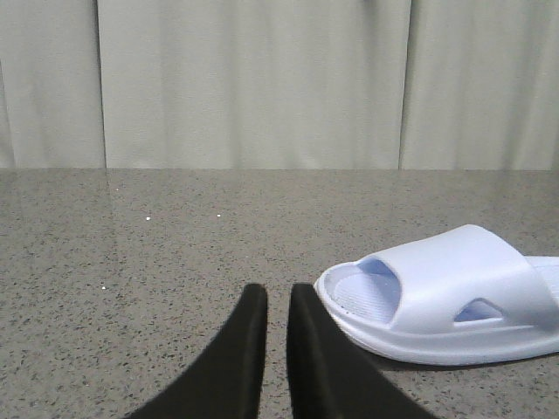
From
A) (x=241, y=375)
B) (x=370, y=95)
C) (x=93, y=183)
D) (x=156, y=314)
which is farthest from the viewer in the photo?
(x=370, y=95)

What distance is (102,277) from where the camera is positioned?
13.18 inches

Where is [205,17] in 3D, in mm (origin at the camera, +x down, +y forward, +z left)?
(-228, 567, 98)

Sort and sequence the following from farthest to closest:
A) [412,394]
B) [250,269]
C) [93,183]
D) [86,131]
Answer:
[86,131] → [93,183] → [250,269] → [412,394]

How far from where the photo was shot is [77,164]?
605mm

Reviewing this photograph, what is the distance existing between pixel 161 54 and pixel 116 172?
0.558 feet

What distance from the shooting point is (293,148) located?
2.133 feet

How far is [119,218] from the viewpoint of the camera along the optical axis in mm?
444

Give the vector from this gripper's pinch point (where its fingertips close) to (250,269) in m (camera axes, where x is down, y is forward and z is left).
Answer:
(0.030, 0.236, 0.024)

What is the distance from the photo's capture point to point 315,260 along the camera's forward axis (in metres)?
0.372

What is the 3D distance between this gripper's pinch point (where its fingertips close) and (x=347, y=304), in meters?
0.164

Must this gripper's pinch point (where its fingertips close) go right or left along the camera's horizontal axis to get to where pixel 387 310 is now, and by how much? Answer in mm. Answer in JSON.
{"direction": "right", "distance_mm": 66}

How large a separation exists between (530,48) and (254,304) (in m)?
0.711

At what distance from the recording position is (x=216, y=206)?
0.486 meters

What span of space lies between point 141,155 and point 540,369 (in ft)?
1.713

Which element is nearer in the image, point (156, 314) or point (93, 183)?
point (156, 314)

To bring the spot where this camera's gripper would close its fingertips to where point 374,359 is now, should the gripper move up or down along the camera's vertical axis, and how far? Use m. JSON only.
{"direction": "down", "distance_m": 0.066}

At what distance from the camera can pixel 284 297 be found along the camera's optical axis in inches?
12.45

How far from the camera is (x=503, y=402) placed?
0.748 feet

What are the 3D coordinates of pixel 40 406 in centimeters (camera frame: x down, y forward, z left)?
(10.7, 21.6, 11.9)

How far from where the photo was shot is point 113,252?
0.374 m

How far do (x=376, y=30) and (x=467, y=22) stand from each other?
131 mm

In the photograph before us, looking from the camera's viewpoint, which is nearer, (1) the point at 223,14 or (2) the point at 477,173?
(1) the point at 223,14

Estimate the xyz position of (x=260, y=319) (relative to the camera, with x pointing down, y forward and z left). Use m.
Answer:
(0.027, 0.091, 0.004)

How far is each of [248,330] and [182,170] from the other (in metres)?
0.548

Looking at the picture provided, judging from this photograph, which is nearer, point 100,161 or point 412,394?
point 412,394

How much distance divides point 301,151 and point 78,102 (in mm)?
315
